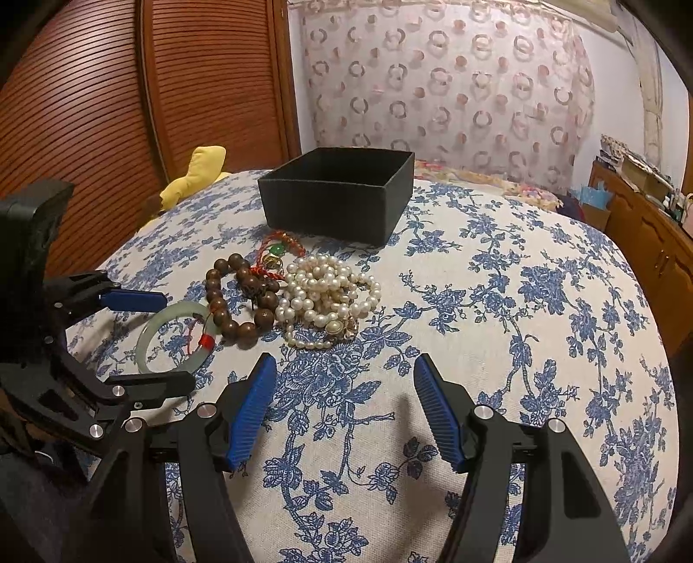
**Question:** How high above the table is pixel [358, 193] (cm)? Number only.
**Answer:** 4.9

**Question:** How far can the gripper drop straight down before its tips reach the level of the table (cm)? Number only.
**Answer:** 1.6

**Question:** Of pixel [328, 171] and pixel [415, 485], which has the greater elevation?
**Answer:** pixel [328, 171]

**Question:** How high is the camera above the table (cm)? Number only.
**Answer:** 13.1

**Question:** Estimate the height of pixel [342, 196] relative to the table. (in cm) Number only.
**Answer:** 4.5

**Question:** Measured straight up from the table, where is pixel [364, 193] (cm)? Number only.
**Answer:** 5.0

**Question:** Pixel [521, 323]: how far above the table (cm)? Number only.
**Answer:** 0.0

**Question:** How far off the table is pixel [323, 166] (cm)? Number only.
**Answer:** 3.3

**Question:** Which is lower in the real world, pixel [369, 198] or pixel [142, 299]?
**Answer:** pixel [142, 299]

